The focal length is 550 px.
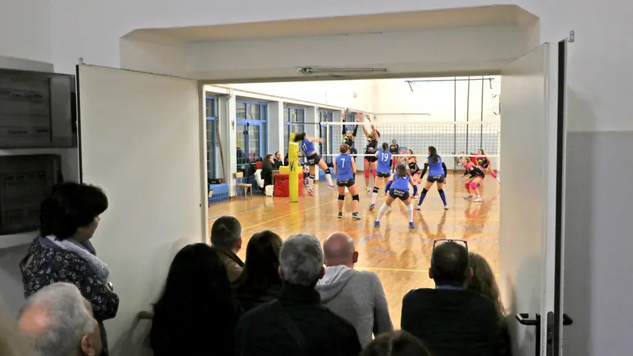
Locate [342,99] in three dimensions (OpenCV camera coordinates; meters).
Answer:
(1.08, -3.26, 22.84)

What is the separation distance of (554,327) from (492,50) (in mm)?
1859

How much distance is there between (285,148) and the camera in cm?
1895

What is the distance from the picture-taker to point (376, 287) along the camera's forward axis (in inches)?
102

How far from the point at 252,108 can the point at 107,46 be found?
549 inches

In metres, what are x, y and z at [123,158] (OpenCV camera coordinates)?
(-1.20, -0.12, 3.42)

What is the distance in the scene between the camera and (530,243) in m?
2.50

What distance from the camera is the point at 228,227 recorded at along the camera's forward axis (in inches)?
127

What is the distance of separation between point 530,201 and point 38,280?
89.2 inches

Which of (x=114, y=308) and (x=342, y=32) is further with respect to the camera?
(x=342, y=32)

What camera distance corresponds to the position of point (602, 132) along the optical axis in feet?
9.45

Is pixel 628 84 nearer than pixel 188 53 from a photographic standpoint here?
Yes

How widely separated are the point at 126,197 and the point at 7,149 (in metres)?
0.72

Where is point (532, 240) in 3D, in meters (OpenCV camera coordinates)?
(0.96, 0.28, 2.46)

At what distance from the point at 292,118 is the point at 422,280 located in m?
13.9

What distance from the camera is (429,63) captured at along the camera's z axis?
3584 millimetres

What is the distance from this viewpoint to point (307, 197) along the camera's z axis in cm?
1544

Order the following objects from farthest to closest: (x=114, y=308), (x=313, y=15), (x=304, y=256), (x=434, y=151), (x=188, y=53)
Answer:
(x=434, y=151) > (x=188, y=53) > (x=313, y=15) > (x=114, y=308) > (x=304, y=256)

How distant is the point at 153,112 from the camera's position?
3658 mm

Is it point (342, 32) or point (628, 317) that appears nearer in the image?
point (628, 317)

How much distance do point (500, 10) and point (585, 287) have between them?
157 centimetres

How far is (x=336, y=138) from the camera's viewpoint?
2322cm

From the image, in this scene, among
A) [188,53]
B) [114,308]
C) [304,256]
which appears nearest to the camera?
[304,256]
